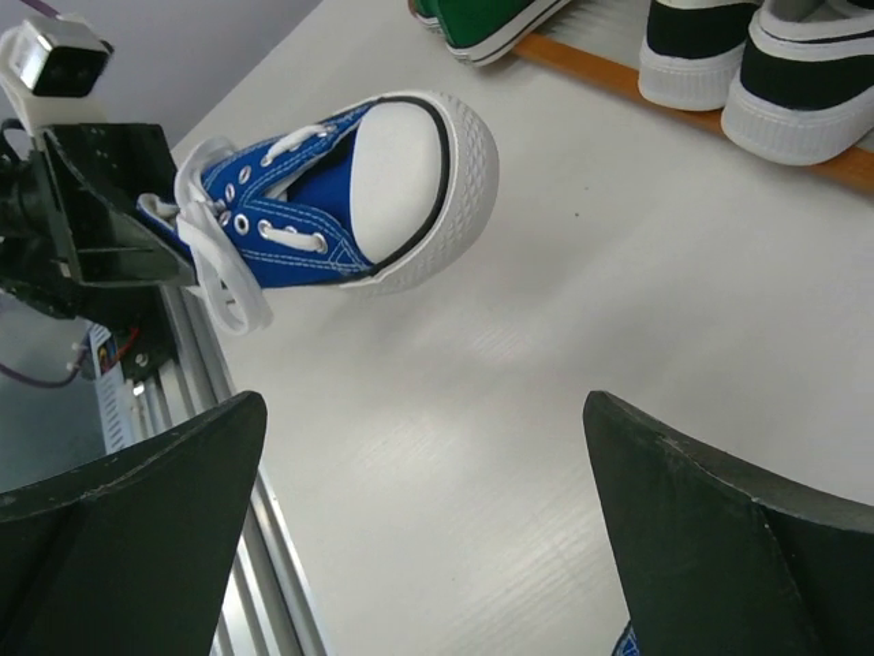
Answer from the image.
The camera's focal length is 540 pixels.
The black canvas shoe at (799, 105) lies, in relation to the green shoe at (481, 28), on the right side of it in the image.
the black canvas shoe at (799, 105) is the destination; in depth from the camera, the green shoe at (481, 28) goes closer
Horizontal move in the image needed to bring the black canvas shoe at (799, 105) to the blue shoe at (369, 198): left.
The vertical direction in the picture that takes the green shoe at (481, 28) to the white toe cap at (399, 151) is down.
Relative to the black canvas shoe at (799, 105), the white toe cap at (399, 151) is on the left in the image.
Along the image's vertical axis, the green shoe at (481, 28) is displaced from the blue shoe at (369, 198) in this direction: up.
